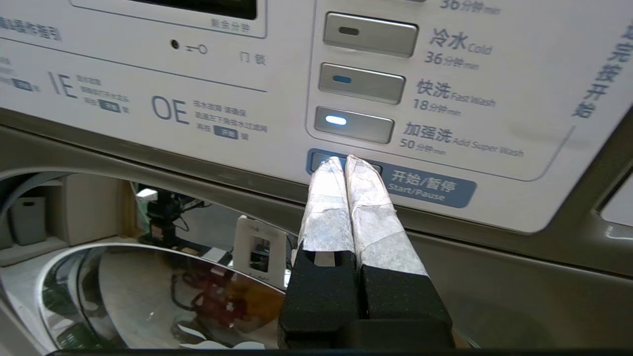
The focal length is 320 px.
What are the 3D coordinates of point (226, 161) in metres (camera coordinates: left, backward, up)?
(0.041, -0.143, 0.007)

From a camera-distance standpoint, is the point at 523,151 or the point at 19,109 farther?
the point at 19,109

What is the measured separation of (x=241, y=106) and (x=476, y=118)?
0.085 meters

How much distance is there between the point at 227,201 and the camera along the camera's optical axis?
6.34 inches

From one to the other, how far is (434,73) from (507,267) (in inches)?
3.71

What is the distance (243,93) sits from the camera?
12.2 centimetres

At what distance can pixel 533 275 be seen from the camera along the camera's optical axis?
13.9 centimetres

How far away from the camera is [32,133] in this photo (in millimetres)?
173

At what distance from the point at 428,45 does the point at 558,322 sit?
14.4 cm

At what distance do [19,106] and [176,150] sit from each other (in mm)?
88

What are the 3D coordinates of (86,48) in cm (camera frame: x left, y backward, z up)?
(9.3, -12.9, 5.2)

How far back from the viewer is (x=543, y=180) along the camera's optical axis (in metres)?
0.116

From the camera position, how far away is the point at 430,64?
3.98 inches

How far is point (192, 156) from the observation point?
0.147 meters

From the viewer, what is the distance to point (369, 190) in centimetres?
10.8

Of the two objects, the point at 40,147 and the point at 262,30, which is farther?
the point at 40,147

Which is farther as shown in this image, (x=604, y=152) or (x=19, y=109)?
(x=19, y=109)

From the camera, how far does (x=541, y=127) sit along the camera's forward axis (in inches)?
4.13

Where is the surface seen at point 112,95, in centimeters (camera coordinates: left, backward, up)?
(8.9, -13.9, 3.6)

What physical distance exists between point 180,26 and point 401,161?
0.309 ft
